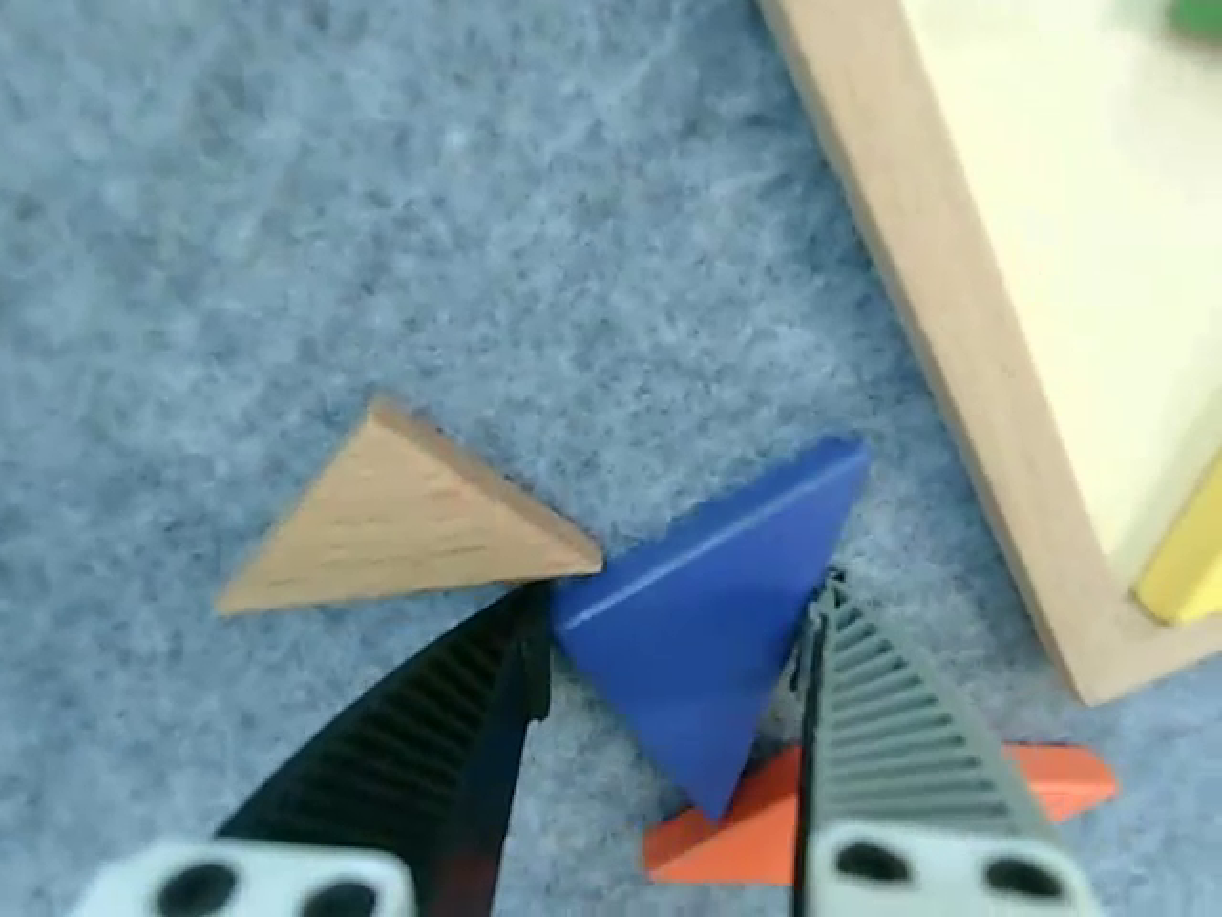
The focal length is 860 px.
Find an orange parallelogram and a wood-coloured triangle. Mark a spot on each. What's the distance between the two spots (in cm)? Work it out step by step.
Orange parallelogram: pixel (764, 841), depth: about 13.2 cm
Wood-coloured triangle: pixel (400, 520), depth: about 10.0 cm
Difference in the image plane: about 7.0 cm
Depth difference = 13.2 - 10.0 = 3.2 cm
Straight-line distance = sqrt(difference in the image plane^2 + depth difference^2) = sqrt(7.0^2 + 3.2^2) = 7.7 cm
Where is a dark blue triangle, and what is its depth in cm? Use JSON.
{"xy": [707, 612], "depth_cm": 11.2}
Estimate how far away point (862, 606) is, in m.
0.11
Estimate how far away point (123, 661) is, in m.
0.12
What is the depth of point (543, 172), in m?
0.09
